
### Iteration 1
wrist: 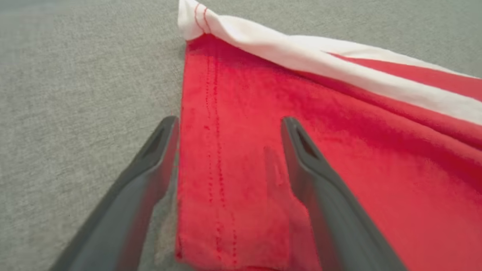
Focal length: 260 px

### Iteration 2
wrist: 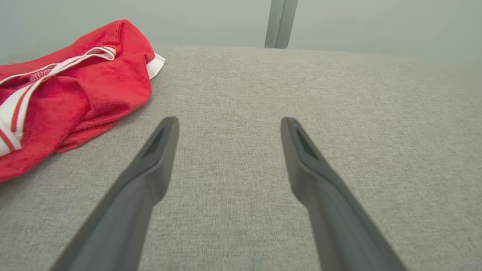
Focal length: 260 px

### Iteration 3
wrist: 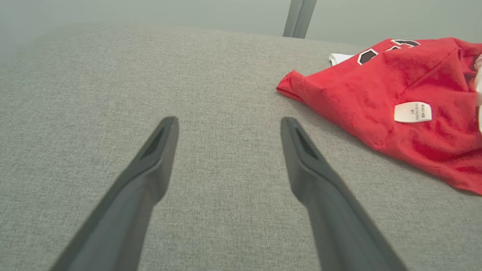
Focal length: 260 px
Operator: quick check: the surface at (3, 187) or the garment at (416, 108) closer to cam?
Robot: the surface at (3, 187)
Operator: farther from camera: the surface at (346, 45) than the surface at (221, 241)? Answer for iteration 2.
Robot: yes
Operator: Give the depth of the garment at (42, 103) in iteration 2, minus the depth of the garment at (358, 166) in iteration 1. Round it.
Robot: 0.07 m
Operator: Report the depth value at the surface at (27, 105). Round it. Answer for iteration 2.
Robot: 0.19 m
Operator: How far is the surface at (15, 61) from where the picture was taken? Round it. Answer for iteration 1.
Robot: 0.13 m
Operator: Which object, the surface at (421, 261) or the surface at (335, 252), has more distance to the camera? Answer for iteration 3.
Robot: the surface at (421, 261)
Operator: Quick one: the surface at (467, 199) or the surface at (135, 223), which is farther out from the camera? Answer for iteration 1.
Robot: the surface at (467, 199)
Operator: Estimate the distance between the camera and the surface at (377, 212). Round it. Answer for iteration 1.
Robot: 0.12 m
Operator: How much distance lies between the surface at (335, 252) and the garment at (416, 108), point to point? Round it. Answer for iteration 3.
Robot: 0.25 m
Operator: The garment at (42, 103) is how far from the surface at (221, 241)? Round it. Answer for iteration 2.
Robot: 0.19 m
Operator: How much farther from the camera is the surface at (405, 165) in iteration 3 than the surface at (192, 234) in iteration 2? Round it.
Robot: 0.08 m
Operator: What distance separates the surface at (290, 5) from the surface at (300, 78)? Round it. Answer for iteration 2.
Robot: 0.44 m
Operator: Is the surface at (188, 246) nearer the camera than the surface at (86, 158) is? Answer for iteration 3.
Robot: yes
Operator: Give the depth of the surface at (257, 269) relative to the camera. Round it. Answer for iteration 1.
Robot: 0.10 m
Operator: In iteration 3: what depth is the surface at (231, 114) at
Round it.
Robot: 0.27 m
